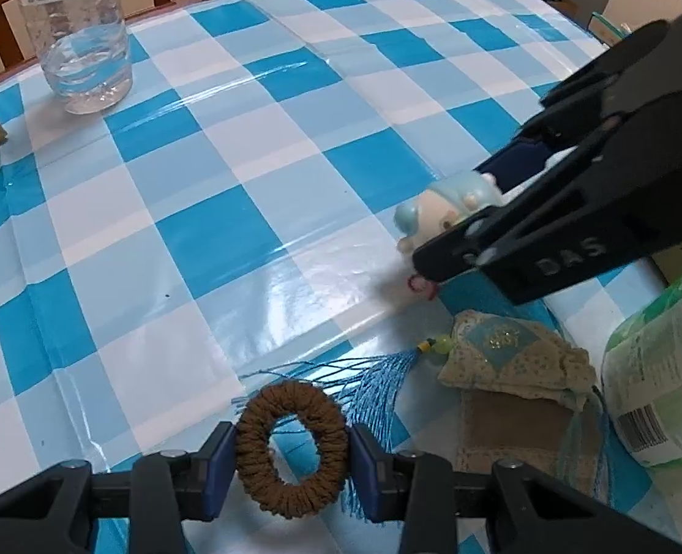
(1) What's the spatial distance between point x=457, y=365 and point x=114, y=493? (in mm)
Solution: approx. 159 millimetres
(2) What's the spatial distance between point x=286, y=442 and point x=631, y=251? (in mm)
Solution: approx. 159 millimetres
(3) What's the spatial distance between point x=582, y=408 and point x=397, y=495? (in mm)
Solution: approx. 139 millimetres
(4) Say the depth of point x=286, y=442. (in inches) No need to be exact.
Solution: approx. 8 inches
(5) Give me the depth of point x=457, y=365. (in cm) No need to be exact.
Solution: approx. 20 centimetres
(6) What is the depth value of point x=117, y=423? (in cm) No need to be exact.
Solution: approx. 19 centimetres
